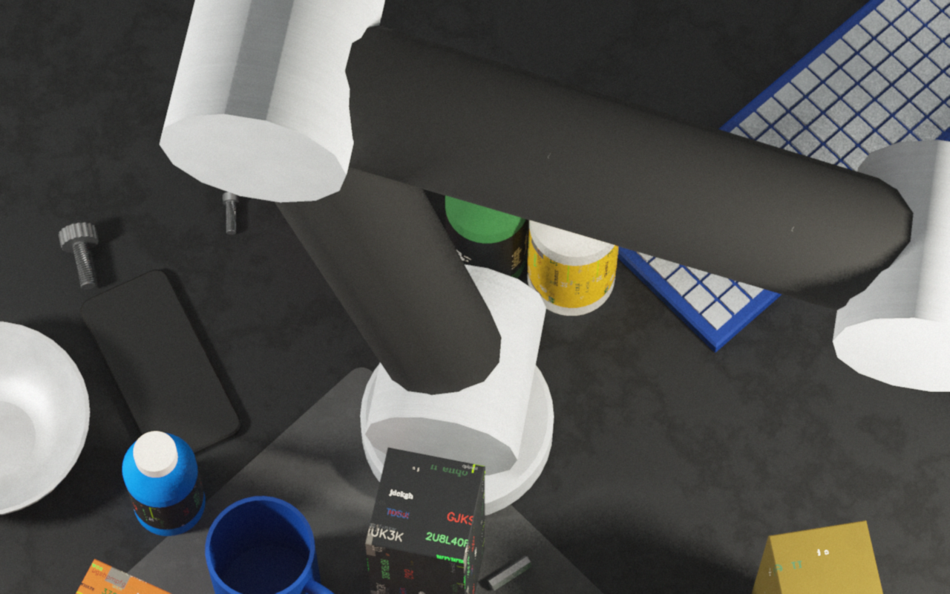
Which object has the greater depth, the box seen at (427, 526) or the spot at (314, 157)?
the box seen at (427, 526)

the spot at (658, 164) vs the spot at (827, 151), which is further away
the spot at (827, 151)

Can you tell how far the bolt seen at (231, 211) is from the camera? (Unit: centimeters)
approximately 225 centimeters

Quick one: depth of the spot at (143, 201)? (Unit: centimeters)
approximately 227 centimeters

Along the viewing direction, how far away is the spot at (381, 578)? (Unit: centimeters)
approximately 203 centimeters

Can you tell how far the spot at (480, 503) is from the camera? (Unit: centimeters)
approximately 201 centimeters

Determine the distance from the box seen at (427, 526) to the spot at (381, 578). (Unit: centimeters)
approximately 8 centimeters

